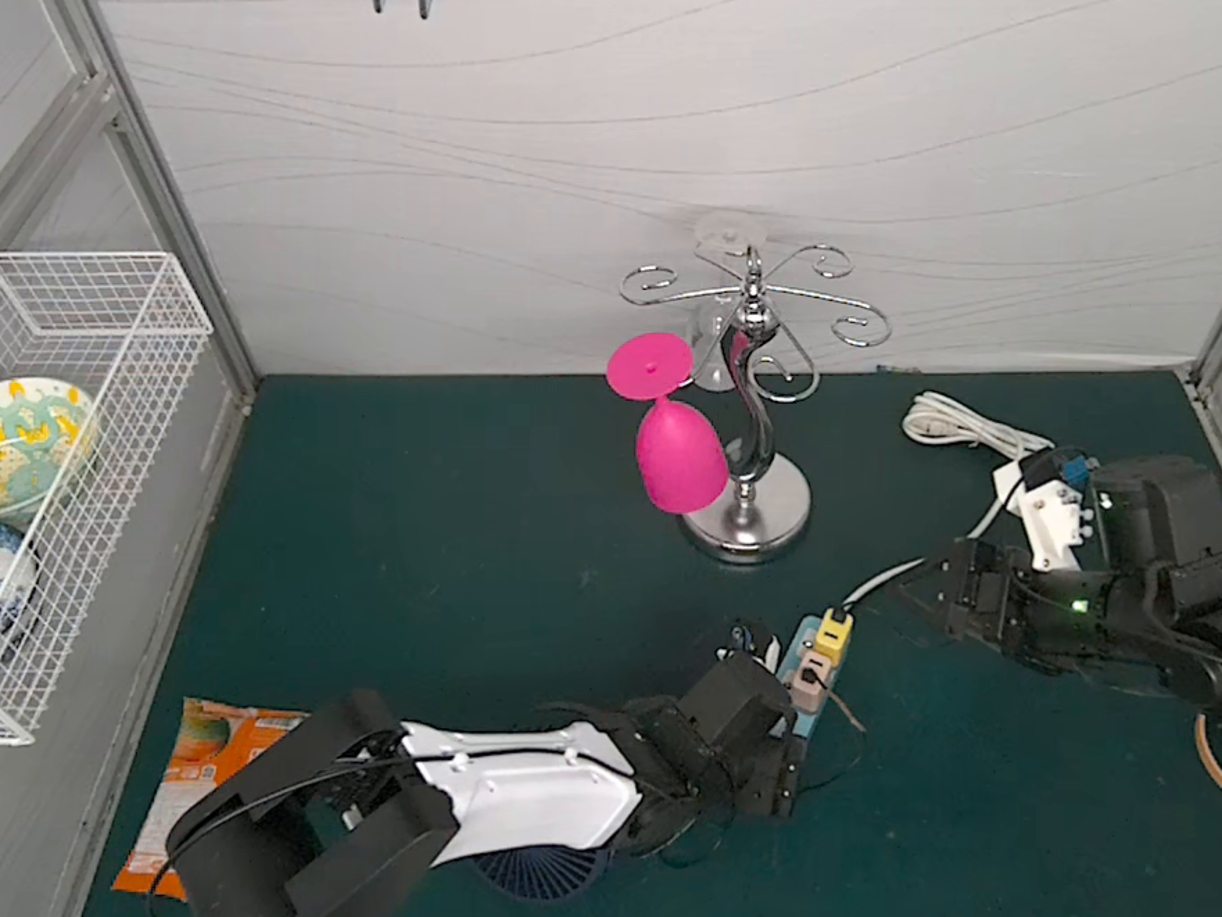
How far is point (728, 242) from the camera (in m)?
0.971
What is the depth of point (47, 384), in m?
0.713
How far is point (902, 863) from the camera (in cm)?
86.9
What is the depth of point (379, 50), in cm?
95.3
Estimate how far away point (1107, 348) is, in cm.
125.4
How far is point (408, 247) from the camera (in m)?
1.126
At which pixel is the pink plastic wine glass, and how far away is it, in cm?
(680, 459), 93.3 cm
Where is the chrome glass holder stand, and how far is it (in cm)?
(751, 353), 93.5 cm
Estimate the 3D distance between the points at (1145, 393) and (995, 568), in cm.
68.3
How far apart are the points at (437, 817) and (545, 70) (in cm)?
73.9
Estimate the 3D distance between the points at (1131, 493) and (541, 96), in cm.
67.8
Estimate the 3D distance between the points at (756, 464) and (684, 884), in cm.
40.6
